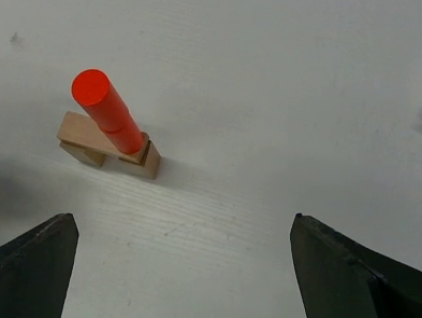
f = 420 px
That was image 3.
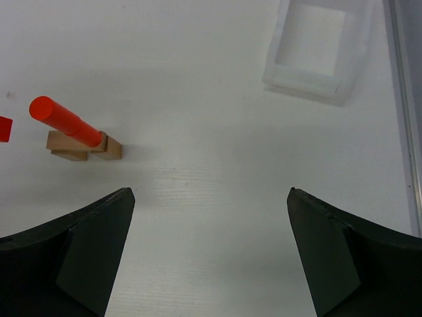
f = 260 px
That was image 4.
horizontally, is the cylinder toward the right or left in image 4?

left

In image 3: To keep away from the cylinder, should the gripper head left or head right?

right

